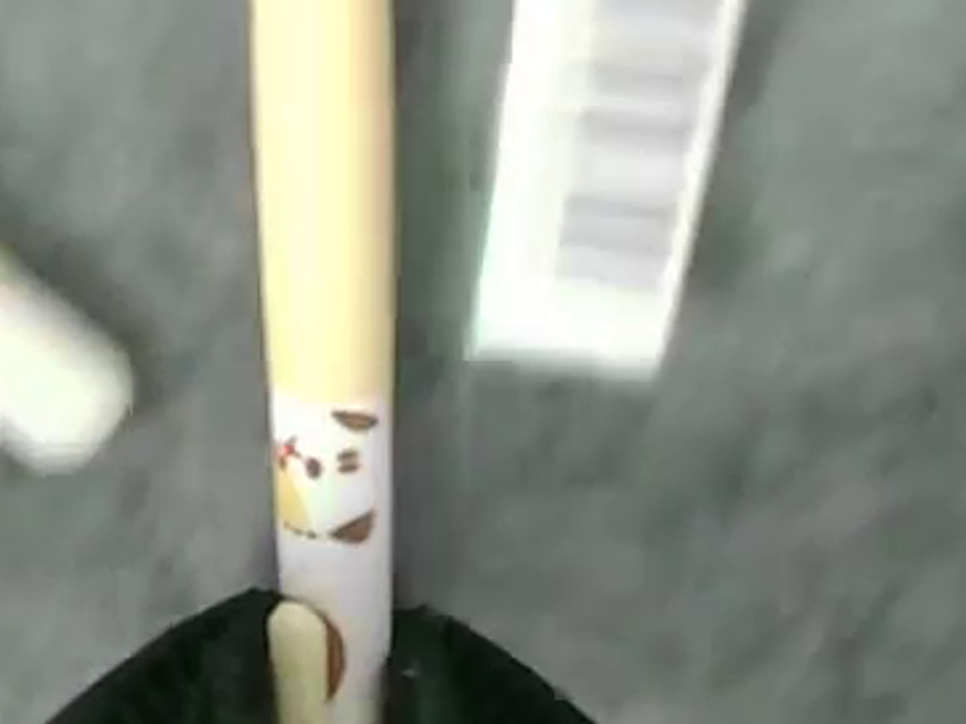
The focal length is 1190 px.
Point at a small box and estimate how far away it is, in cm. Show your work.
Location: (638, 78)
Endpoints: (504, 68), (722, 97)
Size in pixels = √((722 - 504)² + (97 - 68)²) = 220 px
Real size ≈ 1.6 cm
Depth = focal length × real size / size in pixels = 1190 × 1.6 / 220 = 8.7 cm
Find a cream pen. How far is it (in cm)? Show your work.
Location: (327, 181)
Endpoints: (272, 423), (392, 421)
Size in pixels = √((392 - 272)² + (423 - 421)²) = 120 px
Real size ≈ 1.0 cm
Depth = focal length × real size / size in pixels = 1190 × 1.0 / 120 = 9.9 cm
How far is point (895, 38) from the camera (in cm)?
10.0
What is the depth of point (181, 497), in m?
0.117
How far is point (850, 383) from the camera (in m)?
0.113
